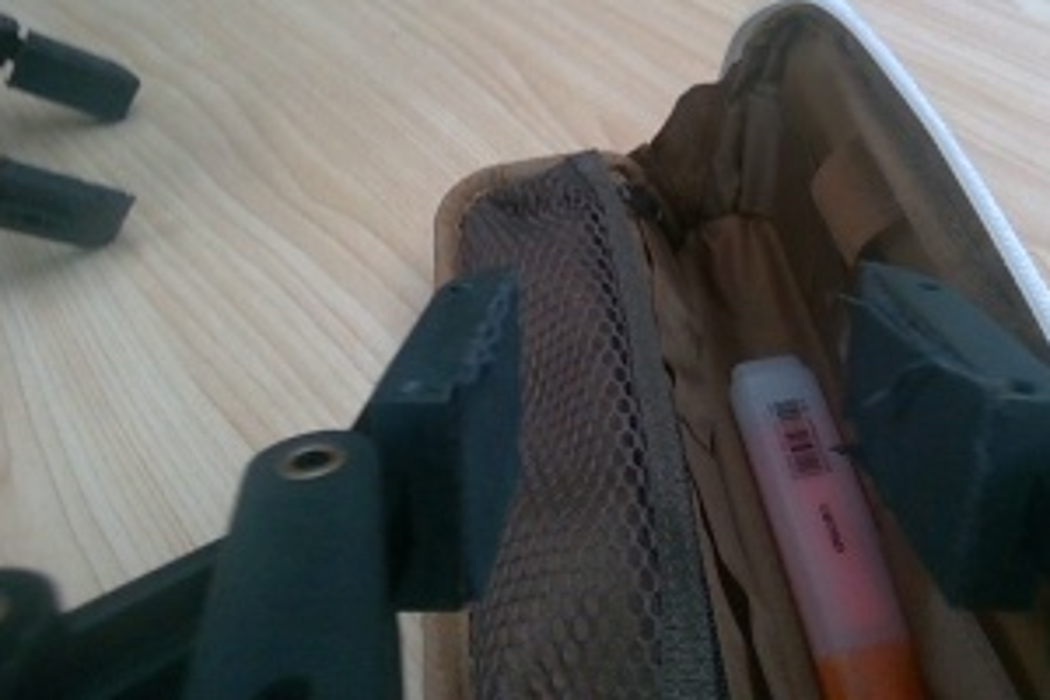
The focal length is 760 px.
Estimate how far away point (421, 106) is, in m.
0.330
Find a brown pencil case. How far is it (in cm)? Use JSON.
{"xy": [680, 246], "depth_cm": 24.8}
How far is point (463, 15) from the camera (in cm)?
38.0
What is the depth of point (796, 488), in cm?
19.8
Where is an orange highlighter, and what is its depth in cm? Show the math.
Location: (817, 505)
Opposite edges: (777, 546), (870, 517)
Apparent span = √((870 - 777)² + (546 - 517)²) = 97 px
Real span ≈ 2.5 cm
Distance = focal length × real span / apparent span = 760 × 2.5 / 97 = 19.6 cm
